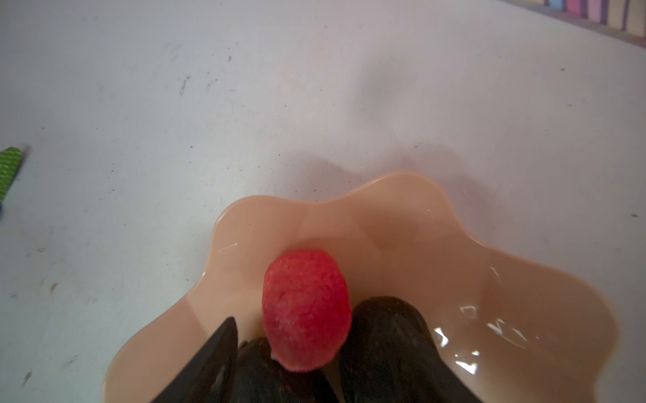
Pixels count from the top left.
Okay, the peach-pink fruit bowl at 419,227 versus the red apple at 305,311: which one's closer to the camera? The red apple is nearer the lens.
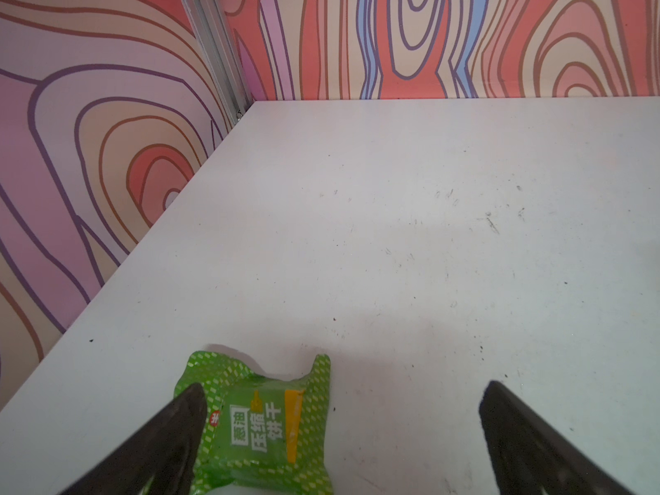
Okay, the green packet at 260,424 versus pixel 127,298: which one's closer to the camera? The green packet at 260,424 is nearer the lens.
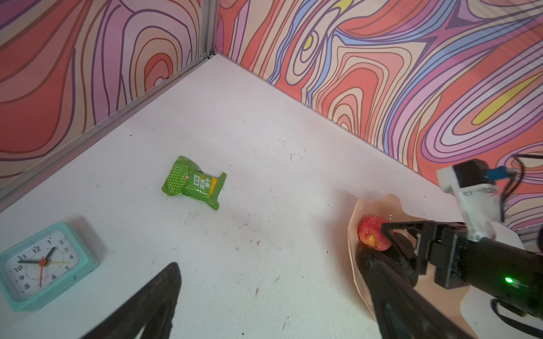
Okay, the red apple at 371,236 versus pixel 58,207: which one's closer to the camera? Pixel 58,207 is nearer the lens.
